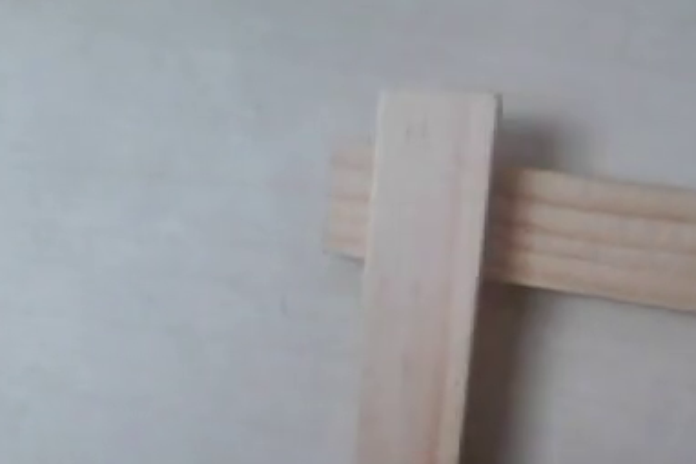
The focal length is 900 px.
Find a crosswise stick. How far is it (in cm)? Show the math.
Pixel: (434, 139)
Edges: (357, 436), (457, 446)
Size in the image = √((457 − 357)² + (446 − 436)²) = 100 px
True size ≈ 1.5 cm
Depth = focal length × true size ÷ size in the image = 900 × 1.5 ÷ 100 = 13.5 cm
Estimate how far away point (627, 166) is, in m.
0.137
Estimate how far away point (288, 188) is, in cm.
14.6
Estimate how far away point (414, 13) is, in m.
0.143
